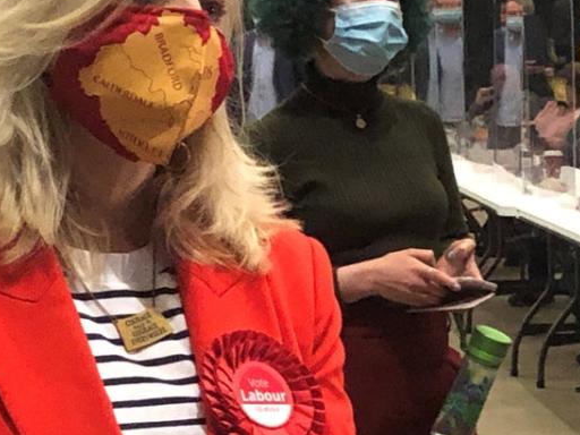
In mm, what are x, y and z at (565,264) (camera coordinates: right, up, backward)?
(1489, -254, -7150)

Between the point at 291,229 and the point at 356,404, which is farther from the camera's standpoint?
the point at 356,404

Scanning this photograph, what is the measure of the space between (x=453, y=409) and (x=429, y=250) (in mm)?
302

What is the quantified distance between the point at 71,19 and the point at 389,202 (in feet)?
4.10

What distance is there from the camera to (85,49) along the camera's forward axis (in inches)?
54.0

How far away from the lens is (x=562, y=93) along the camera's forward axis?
6387 millimetres

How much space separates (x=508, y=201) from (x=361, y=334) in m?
3.92

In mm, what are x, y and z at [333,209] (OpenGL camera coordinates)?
(81, 16, -2466)

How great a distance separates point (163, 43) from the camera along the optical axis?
4.57 feet

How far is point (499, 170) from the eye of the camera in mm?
7085

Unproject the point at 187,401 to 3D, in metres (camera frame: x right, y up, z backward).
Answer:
(-0.11, -0.19, -1.37)

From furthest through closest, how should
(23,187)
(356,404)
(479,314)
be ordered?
(479,314) > (356,404) > (23,187)

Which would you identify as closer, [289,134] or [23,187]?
[23,187]

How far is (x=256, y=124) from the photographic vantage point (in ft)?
8.35

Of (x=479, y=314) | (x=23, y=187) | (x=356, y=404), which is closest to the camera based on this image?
(x=23, y=187)

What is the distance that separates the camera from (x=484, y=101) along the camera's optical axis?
7.43 meters

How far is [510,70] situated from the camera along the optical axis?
23.1ft

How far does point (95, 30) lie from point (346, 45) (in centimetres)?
126

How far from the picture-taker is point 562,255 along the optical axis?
7.16 m

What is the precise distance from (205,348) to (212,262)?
11 centimetres

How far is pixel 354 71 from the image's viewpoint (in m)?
2.57

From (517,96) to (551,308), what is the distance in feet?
4.85
